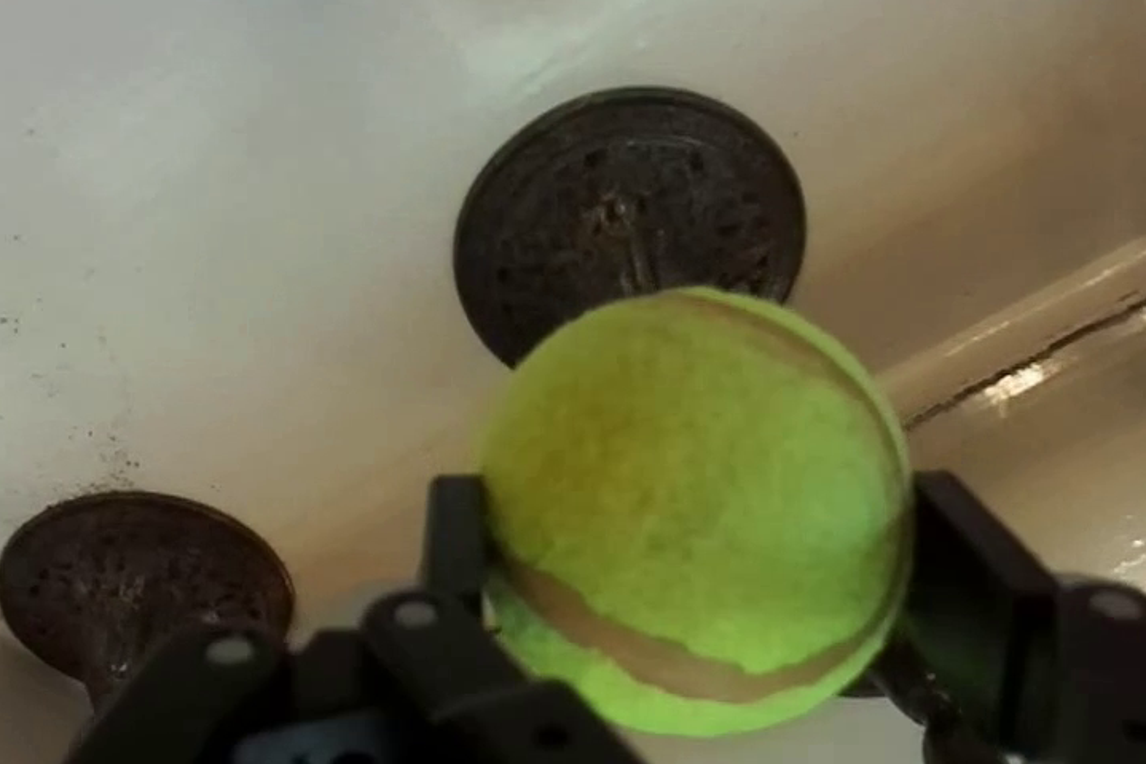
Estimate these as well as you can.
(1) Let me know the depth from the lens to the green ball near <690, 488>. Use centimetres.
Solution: 13.8 cm
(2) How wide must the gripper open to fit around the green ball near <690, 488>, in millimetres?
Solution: 52 mm
